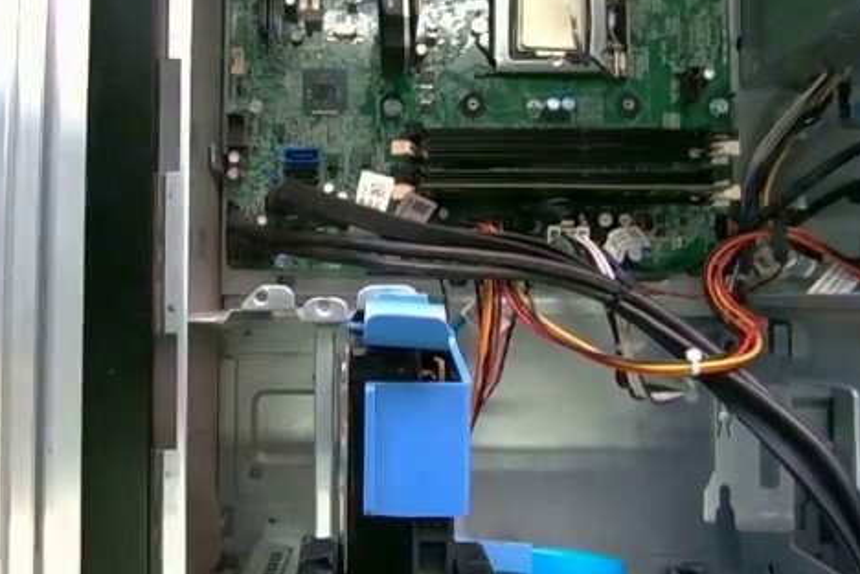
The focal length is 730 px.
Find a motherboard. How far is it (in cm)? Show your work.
Location: (480, 15)
Opposite edges: (226, 47), (734, 47)
Span in pixels = 734 − 226 = 508 px
True span ≈ 24.8 cm
Distance = focal length × true span / span in pixels = 730 × 24.8 / 508 = 35.6 cm
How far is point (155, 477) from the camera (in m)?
0.194
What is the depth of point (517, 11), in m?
0.349
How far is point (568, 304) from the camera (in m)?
0.364
